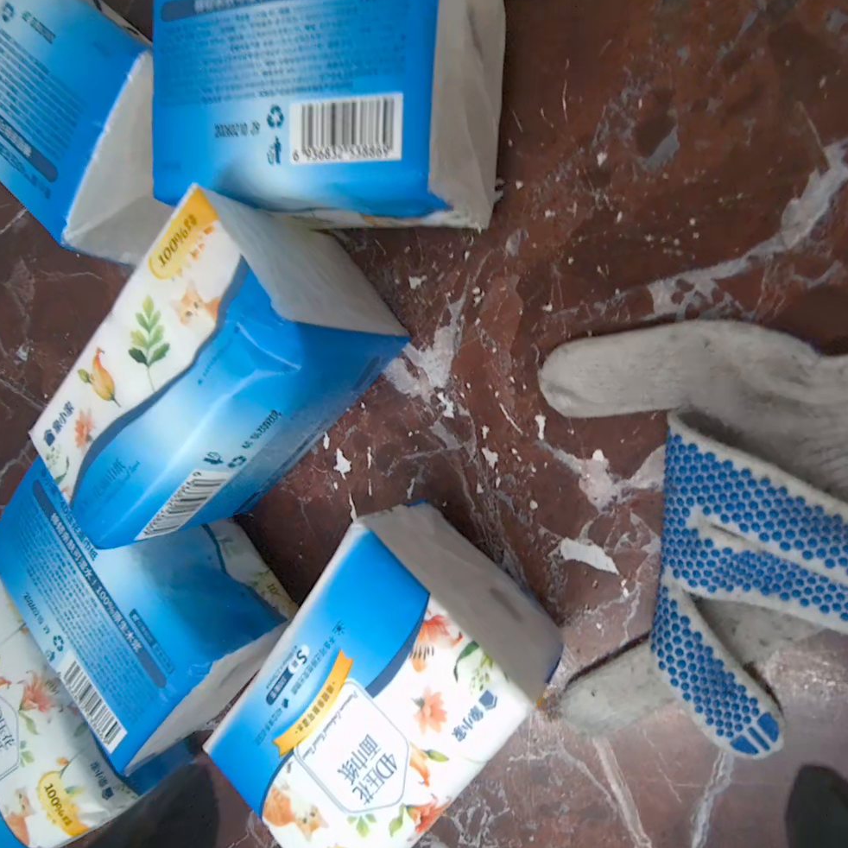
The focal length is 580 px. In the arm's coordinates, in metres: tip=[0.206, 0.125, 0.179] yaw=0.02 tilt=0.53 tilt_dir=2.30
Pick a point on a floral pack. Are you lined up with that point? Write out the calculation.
Floral pack: pixel (249, 334)
Spot straight below the gripper: (641, 553)
Gap right in the image ≈ -0.127 m
Gap up in the image ≈ 0.084 m
Image right, in the arm's axes = (cos(yaw), sin(yaw)) = (cos(0.02), sin(0.02)) = (1.000, 0.020)
Image up, in the arm's axes = (-sin(yaw), cos(yaw)) = (-0.020, 1.000)
Move = gap right · image right + gap up · image up = -0.127 · (1.000, 0.020) + 0.084 · (-0.020, 1.000) = (-0.129, 0.081) m
New position = tip + move = (0.206, 0.125) + (-0.129, 0.081) = (0.077, 0.206) m
Length of the move = √((-0.129)² + 0.081²) = 0.152 m
Lined up (within 0.02 m)? 0.152 ≥ 0.02, so no
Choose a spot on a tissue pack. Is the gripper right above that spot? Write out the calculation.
Tissue pack: pixel (329, 50)
Spot straight below the gripper: (641, 553)
Gap right in the image ≈ -0.101 m
Gap up in the image ≈ 0.177 m
Image right, in the arm's axes = (cos(yaw), sin(yaw)) = (cos(0.02), sin(0.02)) = (1.000, 0.020)
Image up, in the arm's axes = (-sin(yaw), cos(yaw)) = (-0.020, 1.000)
Move = gap right · image right + gap up · image up = -0.101 · (1.000, 0.020) + 0.177 · (-0.020, 1.000) = (-0.105, 0.175) m
New position = tip + move = (0.206, 0.125) + (-0.105, 0.175) = (0.101, 0.300) m
Length of the move = √((-0.105)² + 0.175²) = 0.204 m
Lined up (within 0.02 m)? 0.204 ≥ 0.02, so no
